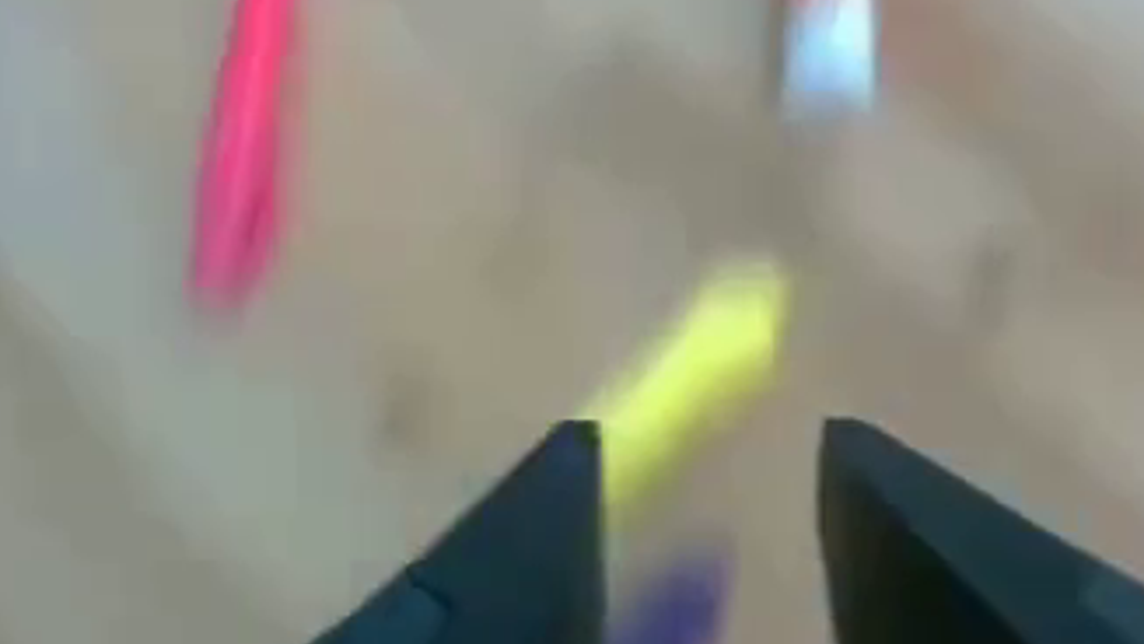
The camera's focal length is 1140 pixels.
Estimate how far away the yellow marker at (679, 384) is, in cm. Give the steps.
Physical size ≈ 2.0 cm
Edge pixels: (648, 353), (720, 424)
Apparent size = √((720 − 648)² + (424 − 353)²) = 101 px
Distance from the camera = focal length × physical size / apparent size = 1140 × 2.0 / 101 = 22.6 cm
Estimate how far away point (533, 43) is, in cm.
25.0
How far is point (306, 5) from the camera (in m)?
0.256
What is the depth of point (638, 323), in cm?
23.2
